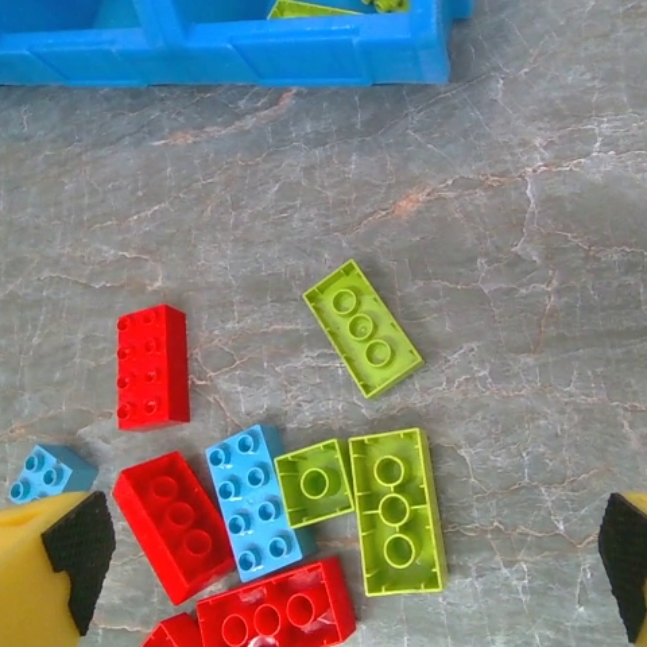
Along the line the hand is pointing, how far ahead of the fingertips does the blue lego at pixel (264,545) lie? Give it in centimeters.
9.8
Along the line the hand is pointing, how far ahead of the fingertips does the green brick at pixel (313,472) lie? Give it in centimeters.
11.4
Along the line the hand is pointing, how far ahead of the fingertips does the red lego at pixel (175,522) lie? Give it in centimeters.
11.1
Along the line the hand is pointing, how far ahead of the fingertips does the lime green lego at pixel (367,337) lie? Give it in centimeters.
15.4
In this wrist-cam shot, is the red lego at pixel (175,522) on the left or the right side of the fingers?
left
